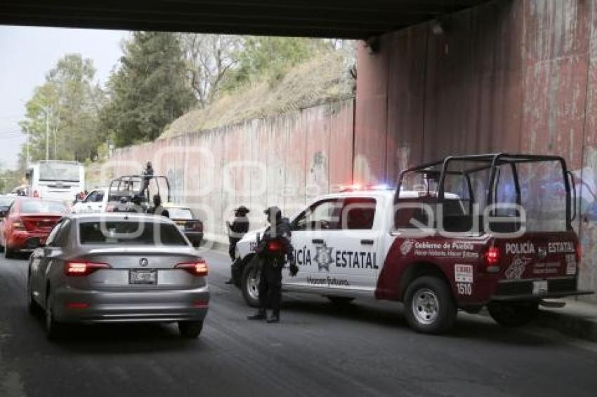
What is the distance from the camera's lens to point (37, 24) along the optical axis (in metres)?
17.8

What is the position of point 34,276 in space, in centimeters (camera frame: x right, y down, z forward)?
(-347, 103, 984)

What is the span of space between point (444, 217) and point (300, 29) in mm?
9954

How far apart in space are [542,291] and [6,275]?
415 inches

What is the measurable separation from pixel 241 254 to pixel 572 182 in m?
5.19

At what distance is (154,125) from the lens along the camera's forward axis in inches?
2391

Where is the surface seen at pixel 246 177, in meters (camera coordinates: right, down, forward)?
(-1.87, -0.77, 26.80)

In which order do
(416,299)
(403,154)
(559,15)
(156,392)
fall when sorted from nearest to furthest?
(156,392) → (416,299) → (559,15) → (403,154)

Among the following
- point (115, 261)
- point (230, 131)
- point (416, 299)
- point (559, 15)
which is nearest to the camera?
point (115, 261)

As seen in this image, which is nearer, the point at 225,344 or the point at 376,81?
the point at 225,344

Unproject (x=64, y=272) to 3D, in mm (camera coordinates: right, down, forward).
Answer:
(-2483, 788, 7977)

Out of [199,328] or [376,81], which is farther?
[376,81]

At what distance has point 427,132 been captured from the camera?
53.1 ft

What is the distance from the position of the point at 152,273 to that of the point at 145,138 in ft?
181

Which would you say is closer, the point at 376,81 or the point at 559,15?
the point at 559,15

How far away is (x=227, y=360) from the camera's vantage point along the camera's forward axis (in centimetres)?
768

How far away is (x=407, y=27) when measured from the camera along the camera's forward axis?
1728 cm

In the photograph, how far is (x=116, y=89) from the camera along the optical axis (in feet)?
205

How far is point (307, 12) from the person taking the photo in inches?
631

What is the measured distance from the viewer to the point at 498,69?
46.1 ft

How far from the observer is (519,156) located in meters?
9.31

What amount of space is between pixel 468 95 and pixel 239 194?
1372cm

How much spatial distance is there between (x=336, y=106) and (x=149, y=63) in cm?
4224
